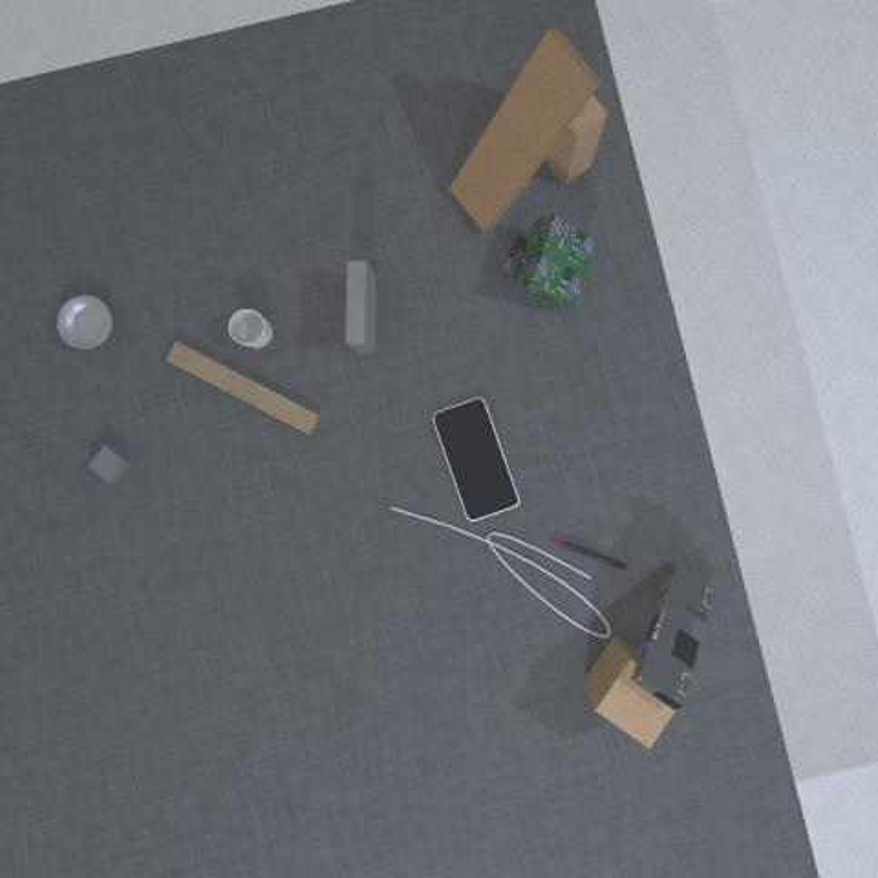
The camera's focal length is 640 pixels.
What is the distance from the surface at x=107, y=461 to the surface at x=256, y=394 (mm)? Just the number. 202
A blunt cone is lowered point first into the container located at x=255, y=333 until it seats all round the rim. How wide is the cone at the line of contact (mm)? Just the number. 41
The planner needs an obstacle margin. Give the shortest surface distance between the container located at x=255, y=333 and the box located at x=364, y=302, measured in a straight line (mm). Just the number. 108
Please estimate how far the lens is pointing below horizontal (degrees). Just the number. 84
